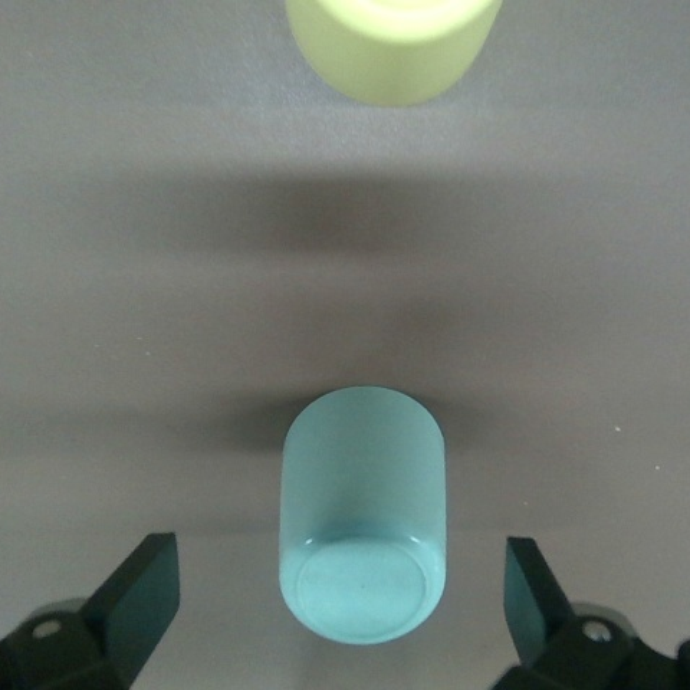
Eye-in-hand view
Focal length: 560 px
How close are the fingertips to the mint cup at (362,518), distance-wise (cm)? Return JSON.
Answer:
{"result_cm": 1.5}
